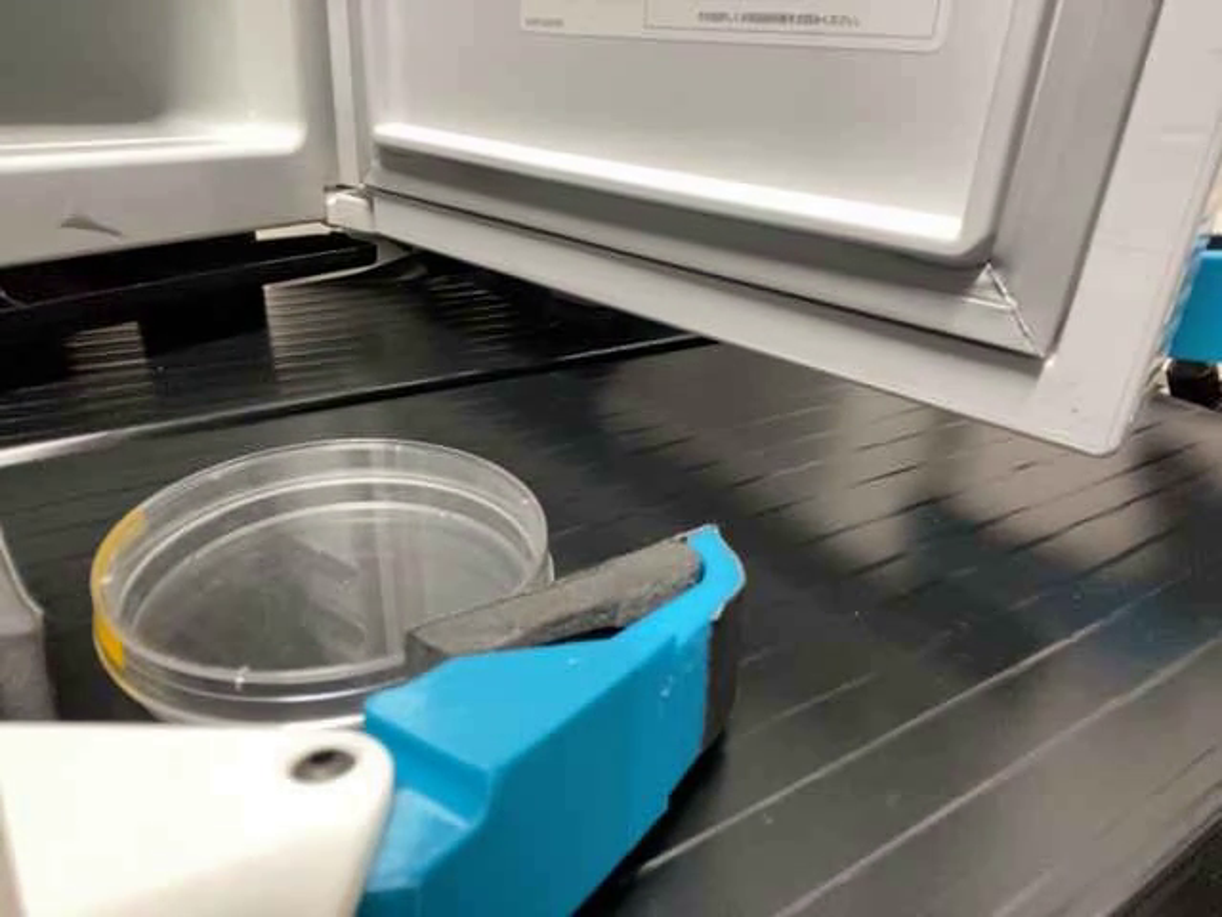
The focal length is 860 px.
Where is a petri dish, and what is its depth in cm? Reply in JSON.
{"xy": [316, 575], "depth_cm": 20.5}
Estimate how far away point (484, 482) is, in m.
0.224
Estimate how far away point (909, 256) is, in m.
0.218
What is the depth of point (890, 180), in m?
0.217
